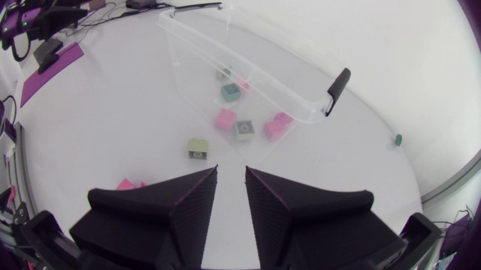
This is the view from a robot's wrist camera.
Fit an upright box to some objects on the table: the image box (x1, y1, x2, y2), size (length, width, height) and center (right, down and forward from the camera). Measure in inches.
small green object: [187, 139, 208, 160]; [1.2, 0.8, 1.2]; [-2.7, 1.0, 10.5] in

